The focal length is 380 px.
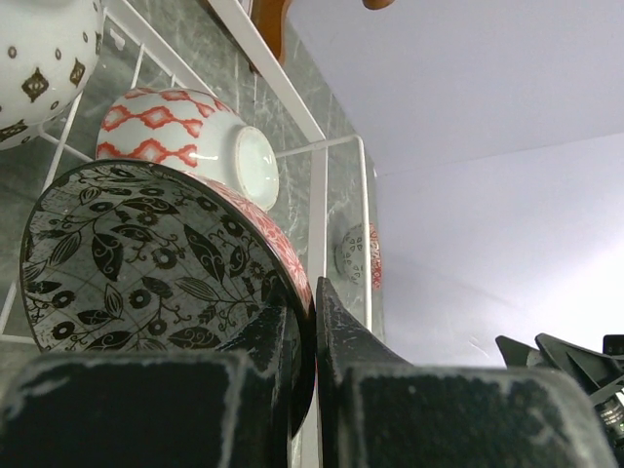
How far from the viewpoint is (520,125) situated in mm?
834

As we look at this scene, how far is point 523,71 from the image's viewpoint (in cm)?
68.2

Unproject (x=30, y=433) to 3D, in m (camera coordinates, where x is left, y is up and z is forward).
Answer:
(0.023, -0.016, 0.031)

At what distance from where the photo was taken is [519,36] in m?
0.607

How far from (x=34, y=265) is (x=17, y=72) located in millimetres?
78

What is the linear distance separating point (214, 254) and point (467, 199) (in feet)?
2.995

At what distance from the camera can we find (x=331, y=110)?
2.354 ft

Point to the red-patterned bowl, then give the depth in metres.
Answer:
[185, 132], 0.185 metres

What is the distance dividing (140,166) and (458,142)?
90.6 centimetres

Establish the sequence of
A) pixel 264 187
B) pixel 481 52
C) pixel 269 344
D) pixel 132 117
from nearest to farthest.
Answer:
pixel 269 344
pixel 132 117
pixel 264 187
pixel 481 52

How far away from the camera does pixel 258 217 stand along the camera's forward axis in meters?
0.126

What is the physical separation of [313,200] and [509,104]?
0.672 meters

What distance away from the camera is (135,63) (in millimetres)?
275

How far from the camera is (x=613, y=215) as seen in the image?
0.819 m

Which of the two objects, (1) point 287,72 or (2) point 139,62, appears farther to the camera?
(1) point 287,72

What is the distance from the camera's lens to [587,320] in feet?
2.589

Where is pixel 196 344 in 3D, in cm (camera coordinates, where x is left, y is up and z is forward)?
(5.1, -4.8, 16.9)

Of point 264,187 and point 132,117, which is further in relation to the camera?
point 264,187
